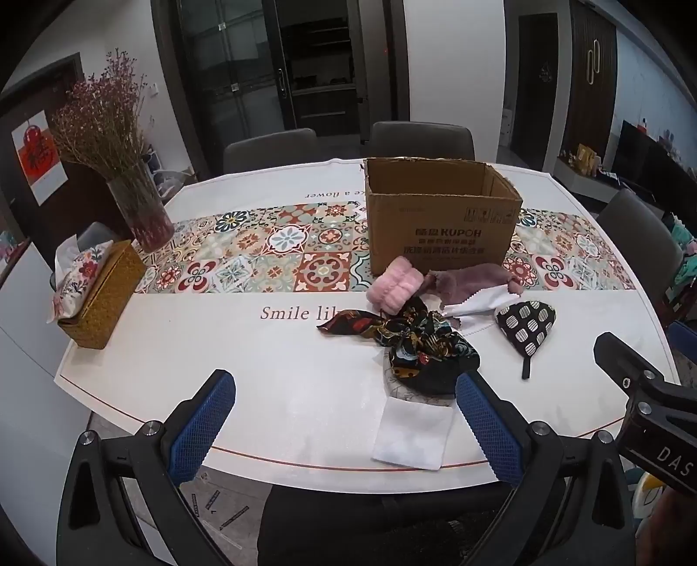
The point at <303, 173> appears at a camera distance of 0.784m.
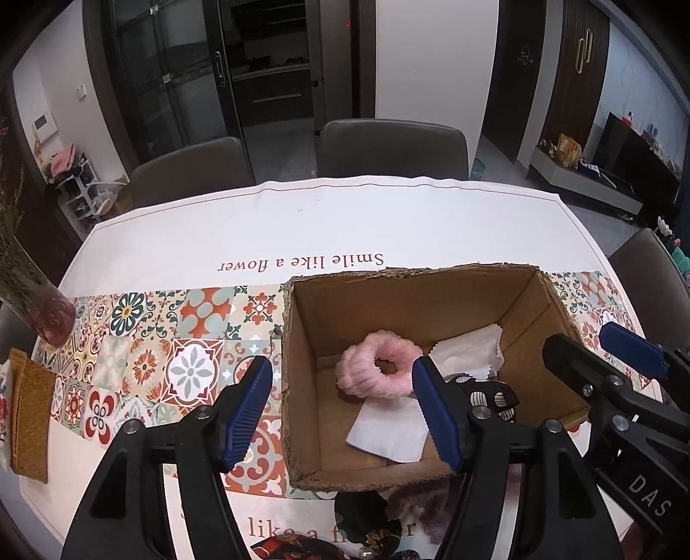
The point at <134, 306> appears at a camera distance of 0.378m.
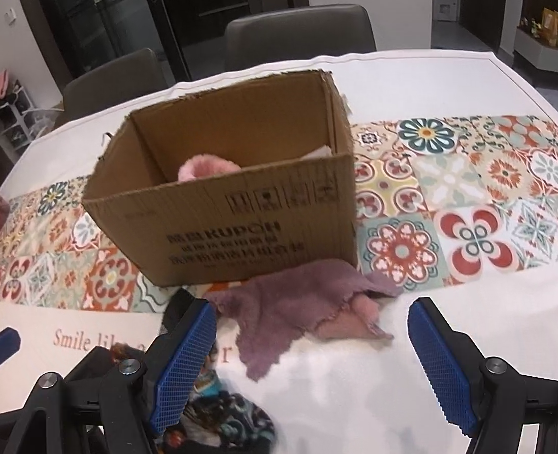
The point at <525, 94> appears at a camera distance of 0.456m.
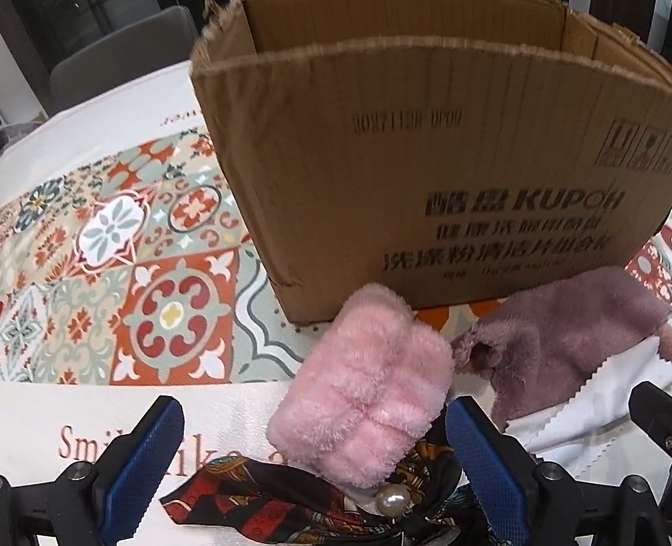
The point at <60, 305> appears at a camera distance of 0.235m.
